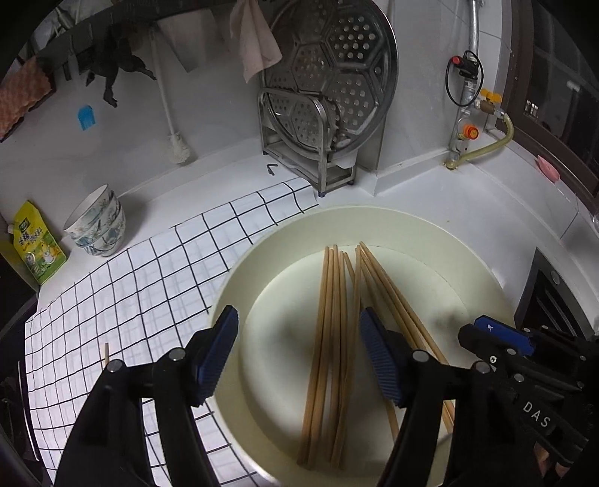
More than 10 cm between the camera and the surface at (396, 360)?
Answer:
No.
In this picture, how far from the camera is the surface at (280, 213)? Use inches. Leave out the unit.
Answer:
14.0
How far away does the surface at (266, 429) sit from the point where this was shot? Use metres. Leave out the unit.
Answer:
0.156
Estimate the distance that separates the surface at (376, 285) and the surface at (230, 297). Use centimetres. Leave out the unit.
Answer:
15.8
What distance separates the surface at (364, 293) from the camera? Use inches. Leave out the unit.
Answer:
9.5
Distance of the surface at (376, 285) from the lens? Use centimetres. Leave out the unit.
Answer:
24.8
